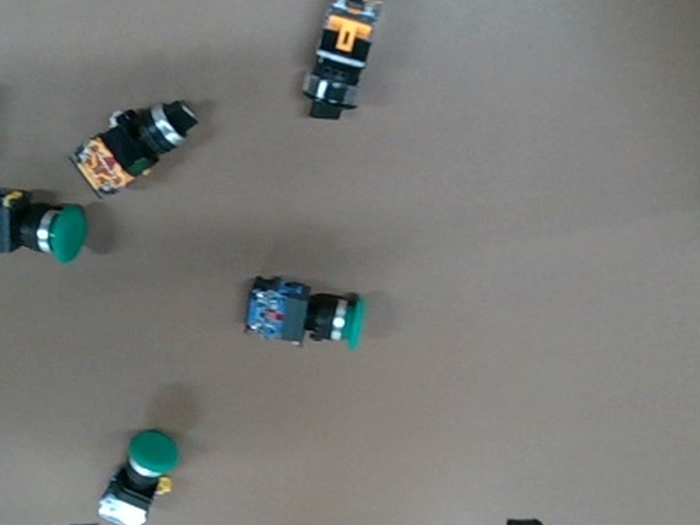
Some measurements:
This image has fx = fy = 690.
(1) If you measured straight from the spot at 11,211 to the spot at 433,29 with a ruler, what would you get?
a) 24.9 inches
b) 54.3 inches
c) 11.4 inches
d) 5.2 inches
Solution: c
(2) Give me the depth of the spot at 4,223.
a) 4.6 inches
b) 7.1 inches
c) 17.2 inches
d) 11.1 inches
Solution: c
(3) Quick one: depth of the spot at 433,29?
a) 11.5 inches
b) 16.5 inches
Solution: b
